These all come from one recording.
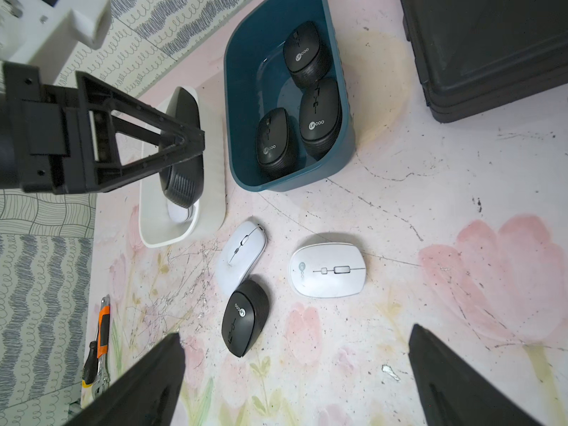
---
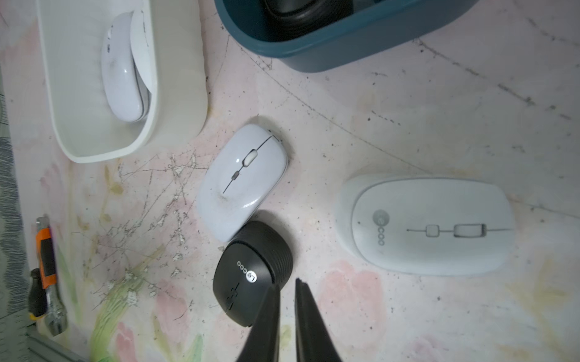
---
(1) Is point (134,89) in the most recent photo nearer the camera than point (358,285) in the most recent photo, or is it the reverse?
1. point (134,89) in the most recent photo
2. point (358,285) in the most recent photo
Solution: 2
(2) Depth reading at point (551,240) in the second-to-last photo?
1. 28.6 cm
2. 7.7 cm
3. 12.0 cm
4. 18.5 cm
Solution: 4
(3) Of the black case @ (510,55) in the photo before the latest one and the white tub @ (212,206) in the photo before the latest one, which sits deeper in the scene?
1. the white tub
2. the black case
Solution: 1
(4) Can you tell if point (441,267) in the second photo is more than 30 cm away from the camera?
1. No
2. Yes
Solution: 1
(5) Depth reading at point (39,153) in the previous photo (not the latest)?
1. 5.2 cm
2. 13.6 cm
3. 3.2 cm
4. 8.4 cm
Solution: 2
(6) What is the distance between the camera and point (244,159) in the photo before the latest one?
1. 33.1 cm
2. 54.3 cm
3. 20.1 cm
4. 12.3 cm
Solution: 1
